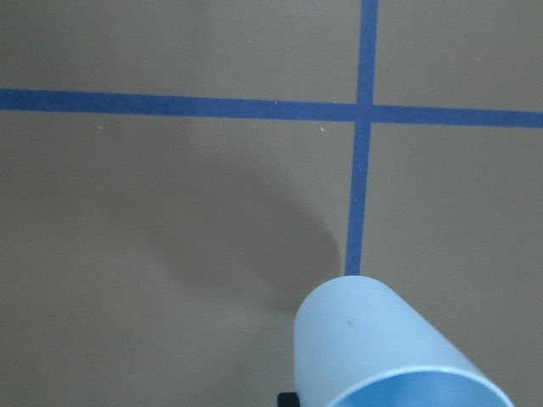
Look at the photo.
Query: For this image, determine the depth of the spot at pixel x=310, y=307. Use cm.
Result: 18.2
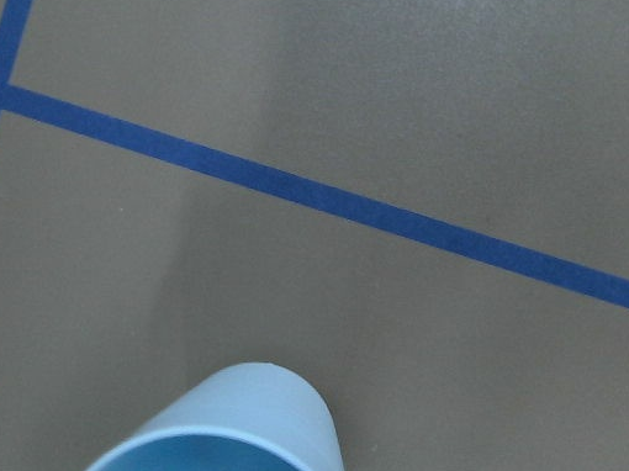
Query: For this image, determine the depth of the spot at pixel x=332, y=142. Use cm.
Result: 24.3
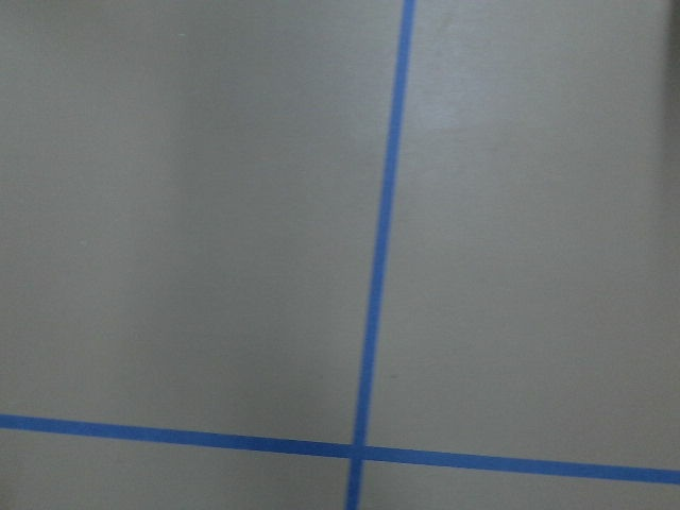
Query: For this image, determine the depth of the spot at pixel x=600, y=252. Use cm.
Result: 37.8
